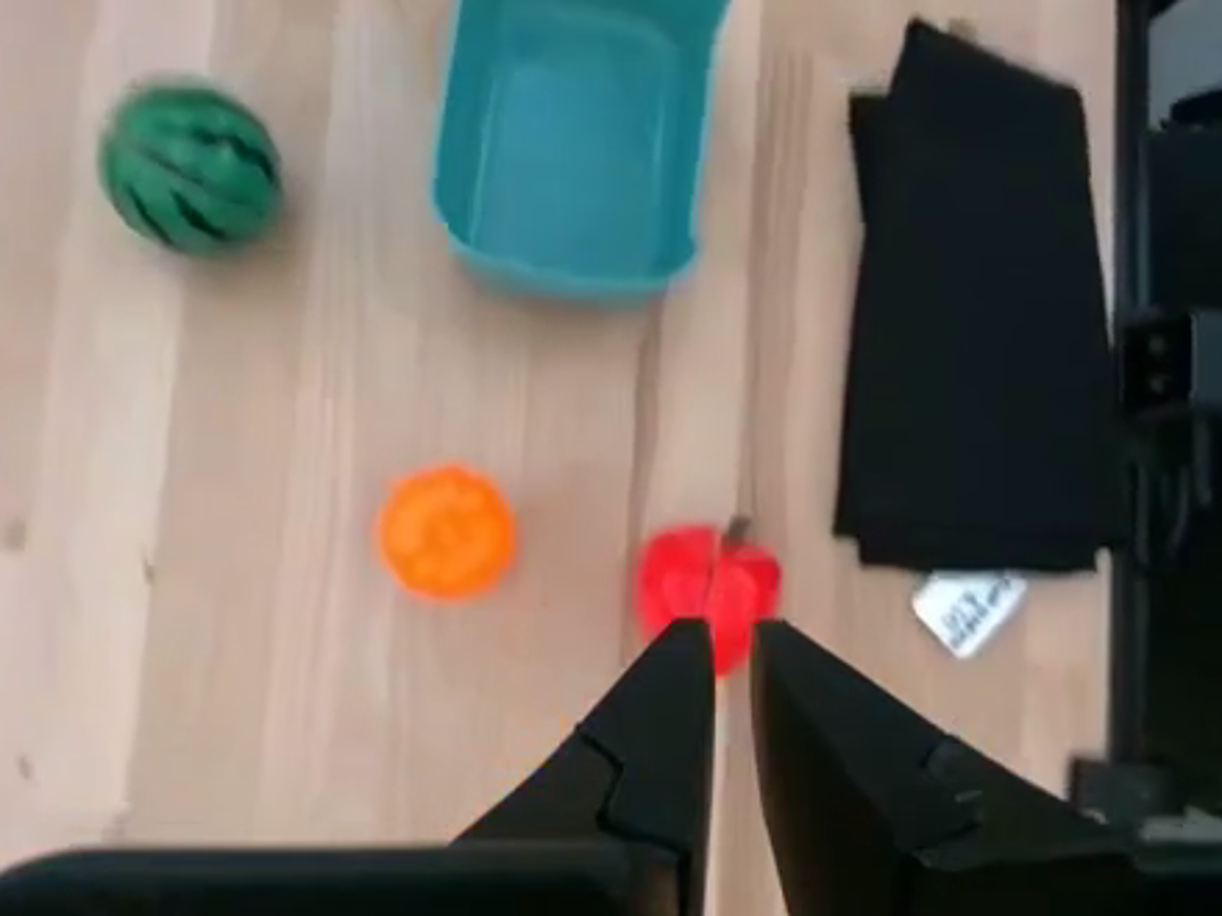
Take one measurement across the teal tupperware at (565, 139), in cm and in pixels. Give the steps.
Physical size ≈ 10.6 cm
Edge pixels: (442, 124), (701, 156)
Apparent size = √((701 − 442)² + (156 − 124)²) = 261 px
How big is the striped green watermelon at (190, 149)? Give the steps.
Physical size ≈ 5.7 cm
Edge pixels: (190, 84), (190, 251)
Apparent size = 251 − 84 = 167 px
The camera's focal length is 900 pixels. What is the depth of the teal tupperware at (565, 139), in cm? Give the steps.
Depth = focal length × physical size ÷ apparent size = 900 × 10.6 ÷ 261 = 36.6 cm
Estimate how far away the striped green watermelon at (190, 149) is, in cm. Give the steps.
Depth = focal length × physical size ÷ apparent size = 900 × 5.7 ÷ 167 = 30.7 cm
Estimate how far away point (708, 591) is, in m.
0.340
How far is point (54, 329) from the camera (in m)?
0.352
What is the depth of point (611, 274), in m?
0.392
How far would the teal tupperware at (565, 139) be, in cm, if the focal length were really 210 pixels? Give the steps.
Depth = focal length × physical size ÷ apparent size = 210 × 10.6 ÷ 261 = 8.5 cm
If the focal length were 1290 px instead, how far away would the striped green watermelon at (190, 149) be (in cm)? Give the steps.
Depth = focal length × physical size ÷ apparent size = 1290 × 5.7 ÷ 167 = 44.0 cm
